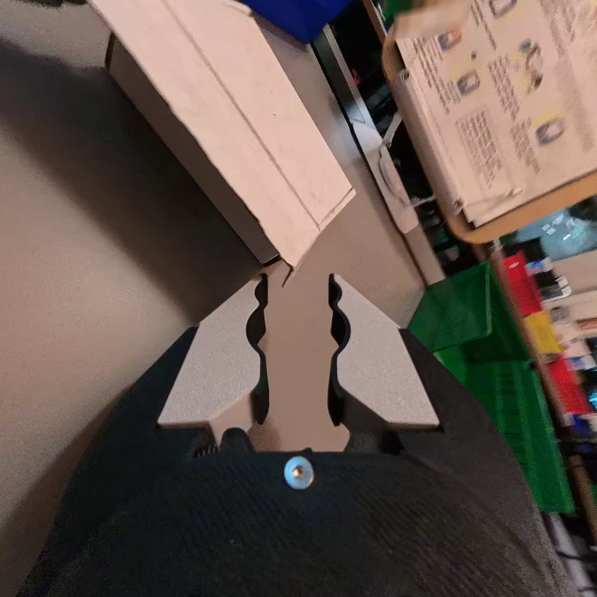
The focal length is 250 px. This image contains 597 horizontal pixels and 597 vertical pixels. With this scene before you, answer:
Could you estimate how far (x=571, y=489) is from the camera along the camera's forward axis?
2302 mm

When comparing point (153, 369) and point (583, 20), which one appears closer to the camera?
point (153, 369)

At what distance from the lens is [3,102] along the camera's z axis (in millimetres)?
113

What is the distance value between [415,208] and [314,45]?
119.94 inches

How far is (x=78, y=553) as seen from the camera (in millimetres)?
42

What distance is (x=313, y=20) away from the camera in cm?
36.4

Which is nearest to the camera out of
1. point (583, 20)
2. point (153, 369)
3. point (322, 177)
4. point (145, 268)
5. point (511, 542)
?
point (511, 542)

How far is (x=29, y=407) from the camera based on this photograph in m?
0.093

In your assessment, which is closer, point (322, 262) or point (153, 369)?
point (153, 369)

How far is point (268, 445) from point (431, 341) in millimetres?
215

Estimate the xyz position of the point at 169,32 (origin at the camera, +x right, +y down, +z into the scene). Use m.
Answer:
(-0.060, -0.123, 0.116)

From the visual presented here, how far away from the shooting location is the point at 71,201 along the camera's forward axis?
12.0 cm

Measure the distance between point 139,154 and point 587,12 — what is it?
1.823ft

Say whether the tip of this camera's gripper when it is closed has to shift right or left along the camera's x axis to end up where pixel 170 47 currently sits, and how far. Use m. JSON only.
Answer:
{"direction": "left", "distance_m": 0.058}

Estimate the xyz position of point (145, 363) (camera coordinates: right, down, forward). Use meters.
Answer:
(-0.075, 0.032, 0.123)

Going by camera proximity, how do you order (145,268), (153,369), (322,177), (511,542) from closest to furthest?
(511,542) < (153,369) < (145,268) < (322,177)

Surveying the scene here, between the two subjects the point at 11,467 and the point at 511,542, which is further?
the point at 11,467

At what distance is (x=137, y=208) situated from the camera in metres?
0.142

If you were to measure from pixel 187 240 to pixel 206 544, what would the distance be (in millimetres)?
150

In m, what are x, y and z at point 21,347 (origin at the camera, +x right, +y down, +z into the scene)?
(-0.106, 0.019, 0.096)

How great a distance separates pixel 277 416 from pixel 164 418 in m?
0.116

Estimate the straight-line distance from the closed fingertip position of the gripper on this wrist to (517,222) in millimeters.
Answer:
410

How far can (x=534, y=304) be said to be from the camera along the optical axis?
59.27 inches

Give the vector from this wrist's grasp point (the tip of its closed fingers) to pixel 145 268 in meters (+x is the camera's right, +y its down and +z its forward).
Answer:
(-0.083, -0.002, -0.017)

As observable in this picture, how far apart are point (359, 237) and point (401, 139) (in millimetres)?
1839

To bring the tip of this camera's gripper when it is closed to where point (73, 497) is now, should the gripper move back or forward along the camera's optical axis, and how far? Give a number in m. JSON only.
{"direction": "back", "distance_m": 0.103}

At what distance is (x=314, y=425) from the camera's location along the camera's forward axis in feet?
0.613
